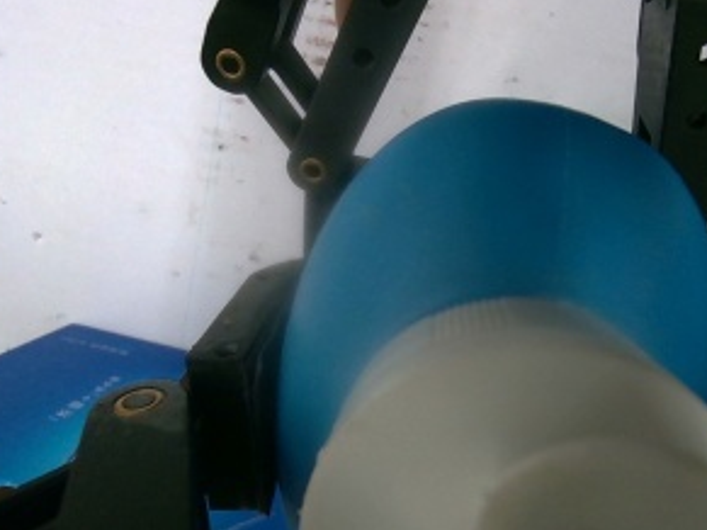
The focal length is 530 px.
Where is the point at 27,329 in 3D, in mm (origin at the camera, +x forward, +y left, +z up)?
(408, 238, -47)

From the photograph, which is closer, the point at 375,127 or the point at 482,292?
the point at 482,292

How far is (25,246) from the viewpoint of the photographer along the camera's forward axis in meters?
0.394

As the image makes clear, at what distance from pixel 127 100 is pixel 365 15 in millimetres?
321

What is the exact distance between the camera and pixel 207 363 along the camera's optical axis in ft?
0.285

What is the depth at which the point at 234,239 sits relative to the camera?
37.0 cm

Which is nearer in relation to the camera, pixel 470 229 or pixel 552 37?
pixel 470 229

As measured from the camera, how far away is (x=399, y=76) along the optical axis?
1.082 feet

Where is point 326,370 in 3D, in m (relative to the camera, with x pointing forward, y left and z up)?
(0.082, 0.004, -0.016)

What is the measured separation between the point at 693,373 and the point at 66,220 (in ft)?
1.315

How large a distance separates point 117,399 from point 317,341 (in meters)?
0.033

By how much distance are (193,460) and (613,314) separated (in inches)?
2.38

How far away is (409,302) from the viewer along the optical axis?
0.075 meters

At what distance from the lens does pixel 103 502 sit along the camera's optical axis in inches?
2.55

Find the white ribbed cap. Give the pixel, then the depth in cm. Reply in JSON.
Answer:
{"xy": [518, 446], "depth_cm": 5.0}

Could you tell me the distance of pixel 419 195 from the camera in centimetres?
7.8

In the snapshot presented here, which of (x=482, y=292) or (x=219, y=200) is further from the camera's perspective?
(x=219, y=200)

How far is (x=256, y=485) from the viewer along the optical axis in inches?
3.55
